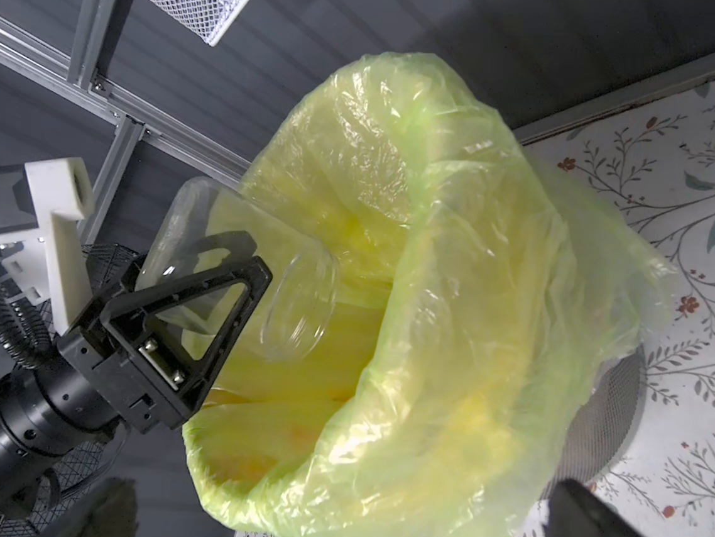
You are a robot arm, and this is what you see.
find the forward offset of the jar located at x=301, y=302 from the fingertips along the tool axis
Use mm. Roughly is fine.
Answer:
161
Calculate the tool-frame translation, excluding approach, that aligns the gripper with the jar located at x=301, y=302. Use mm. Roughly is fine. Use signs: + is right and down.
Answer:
[-28, 49]
